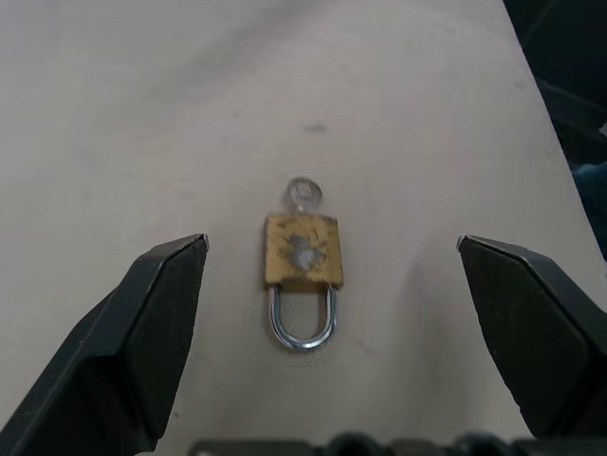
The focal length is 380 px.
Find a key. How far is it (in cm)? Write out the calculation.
Position in the image: (303, 193)
Edge pixels: (285, 194), (321, 194)
Span in pixels = 321 − 285 = 36 px
Actual span ≈ 1.4 cm
Distance = focal length × actual span ÷ span in pixels = 380 × 1.4 ÷ 36 = 14.8 cm
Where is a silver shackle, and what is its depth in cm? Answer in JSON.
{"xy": [302, 320], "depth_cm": 11.4}
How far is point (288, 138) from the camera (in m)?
0.154
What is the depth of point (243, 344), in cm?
10.8
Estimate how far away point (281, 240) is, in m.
0.119
